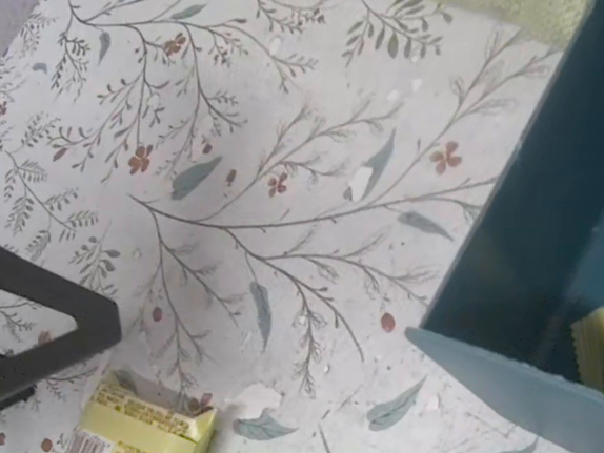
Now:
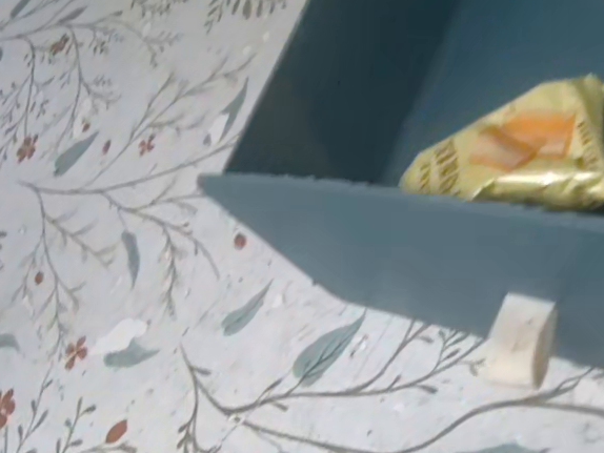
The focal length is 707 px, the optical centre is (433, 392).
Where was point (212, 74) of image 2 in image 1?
[352, 116]
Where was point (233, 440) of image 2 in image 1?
out of view
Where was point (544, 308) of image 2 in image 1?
out of view
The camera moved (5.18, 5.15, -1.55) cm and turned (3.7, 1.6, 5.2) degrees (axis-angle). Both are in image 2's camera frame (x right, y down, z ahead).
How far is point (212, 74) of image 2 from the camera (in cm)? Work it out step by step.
Match in image 1: (352, 116)
Lens distortion: small, but non-square pixels can throw off triangulation
Depth by eye ~ 34.3 cm
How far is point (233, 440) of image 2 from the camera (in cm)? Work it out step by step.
Match in image 1: out of view, so can't triangulate
Depth by eye ~ 24.7 cm
